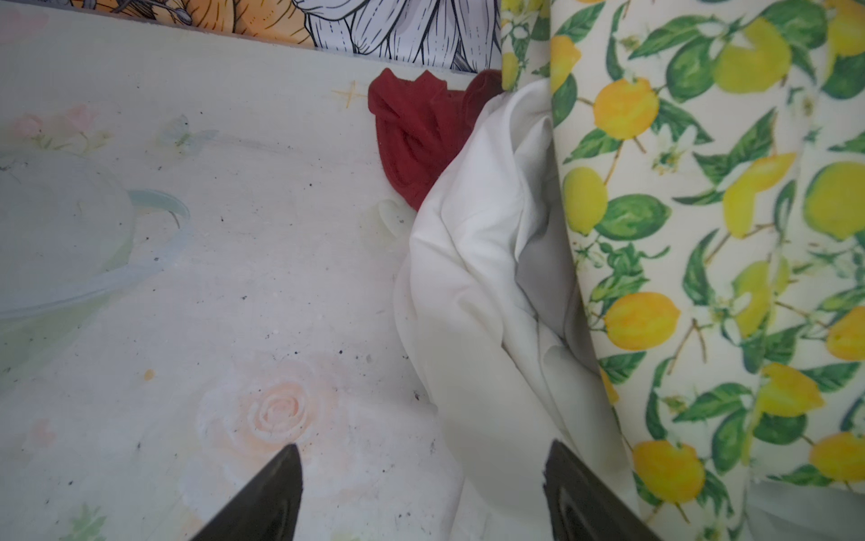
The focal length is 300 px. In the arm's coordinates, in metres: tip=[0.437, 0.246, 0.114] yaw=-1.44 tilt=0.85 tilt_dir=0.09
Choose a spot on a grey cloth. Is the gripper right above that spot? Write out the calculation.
Grey cloth: pixel (545, 265)
Where the gripper would land: (413, 436)
Offset right in the picture ~ 0.068 m
Offset up in the picture ~ 0.080 m
Picture right, in the arm's axes = (cos(yaw), sin(yaw)) = (cos(-1.44), sin(-1.44)) = (0.130, -0.991)
Picture up, in the arm's axes = (-sin(yaw), cos(yaw)) = (0.991, 0.130)
Move = offset right * picture right + offset up * picture up = 0.068 * (0.130, -0.991) + 0.080 * (0.991, 0.130) = (0.088, -0.057) m
Target = tip + move = (0.437, 0.246) + (0.088, -0.057) = (0.525, 0.189) m
Distance to move = sqrt(0.088**2 + (-0.057)**2) = 0.105 m
Lined up (within 0.02 m)? 0.105 >= 0.02, so no
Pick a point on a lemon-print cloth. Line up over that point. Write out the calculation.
Lemon-print cloth: pixel (710, 96)
Where the gripper would land: (413, 436)
Offset right in the picture ~ 0.105 m
Offset up in the picture ~ 0.113 m
Picture right, in the arm's axes = (cos(yaw), sin(yaw)) = (cos(-1.44), sin(-1.44)) = (0.130, -0.991)
Picture up, in the arm's axes = (-sin(yaw), cos(yaw)) = (0.991, 0.130)
Move = offset right * picture right + offset up * picture up = 0.105 * (0.130, -0.991) + 0.113 * (0.991, 0.130) = (0.126, -0.089) m
Target = tip + move = (0.437, 0.246) + (0.126, -0.089) = (0.563, 0.157) m
Distance to move = sqrt(0.126**2 + (-0.089)**2) = 0.154 m
Lined up before moving (within 0.02 m)? 0.154 >= 0.02, so no
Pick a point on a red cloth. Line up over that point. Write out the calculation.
Red cloth: pixel (425, 115)
Where the gripper would land: (413, 436)
Offset right in the picture ~ 0.007 m
Offset up in the picture ~ 0.219 m
Picture right, in the arm's axes = (cos(yaw), sin(yaw)) = (cos(-1.44), sin(-1.44)) = (0.130, -0.991)
Picture up, in the arm's axes = (-sin(yaw), cos(yaw)) = (0.991, 0.130)
Move = offset right * picture right + offset up * picture up = 0.007 * (0.130, -0.991) + 0.219 * (0.991, 0.130) = (0.218, 0.022) m
Target = tip + move = (0.437, 0.246) + (0.218, 0.022) = (0.655, 0.268) m
Distance to move = sqrt(0.218**2 + 0.022**2) = 0.219 m
Lined up before moving (within 0.02 m)? 0.219 >= 0.02, so no
